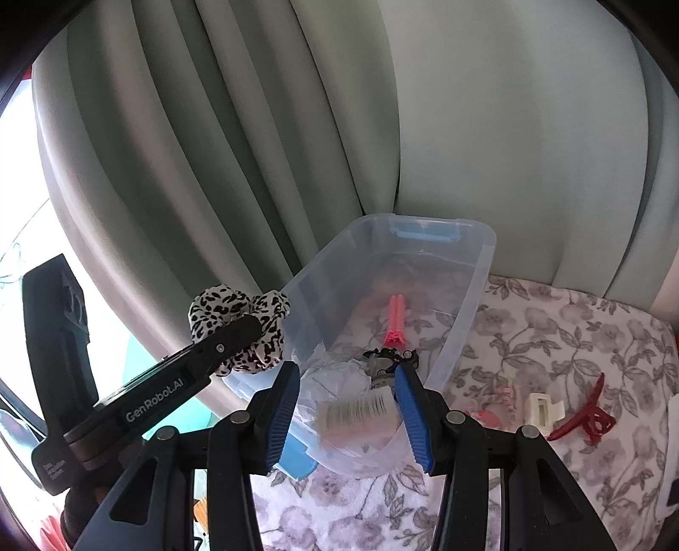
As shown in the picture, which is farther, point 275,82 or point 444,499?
point 275,82

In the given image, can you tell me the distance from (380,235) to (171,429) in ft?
1.20

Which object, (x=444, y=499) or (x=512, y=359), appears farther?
(x=512, y=359)

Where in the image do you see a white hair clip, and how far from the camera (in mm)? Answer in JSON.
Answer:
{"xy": [543, 409], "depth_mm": 218}

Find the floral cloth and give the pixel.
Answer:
(573, 331)

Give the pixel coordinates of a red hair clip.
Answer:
[586,418]

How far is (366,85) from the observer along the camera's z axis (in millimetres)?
265

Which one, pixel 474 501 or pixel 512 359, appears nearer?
pixel 474 501

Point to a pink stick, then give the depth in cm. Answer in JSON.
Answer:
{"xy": [395, 318], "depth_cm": 40.9}

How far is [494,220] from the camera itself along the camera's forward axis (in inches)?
12.50

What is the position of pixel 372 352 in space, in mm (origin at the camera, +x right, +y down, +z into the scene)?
(40, 76, 366)

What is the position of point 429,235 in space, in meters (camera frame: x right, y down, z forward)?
(0.115, -0.086, 0.336)

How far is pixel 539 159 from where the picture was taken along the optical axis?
221 millimetres

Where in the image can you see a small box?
(357, 413)

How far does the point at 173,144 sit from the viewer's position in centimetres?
18.3

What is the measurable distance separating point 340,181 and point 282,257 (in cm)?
15.8

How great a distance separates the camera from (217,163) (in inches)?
9.97

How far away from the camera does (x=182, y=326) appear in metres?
0.26

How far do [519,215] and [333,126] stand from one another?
0.30 meters

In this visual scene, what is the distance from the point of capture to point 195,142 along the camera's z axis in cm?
22.4

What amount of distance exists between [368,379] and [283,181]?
27.9 centimetres

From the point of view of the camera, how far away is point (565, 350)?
0.890 ft
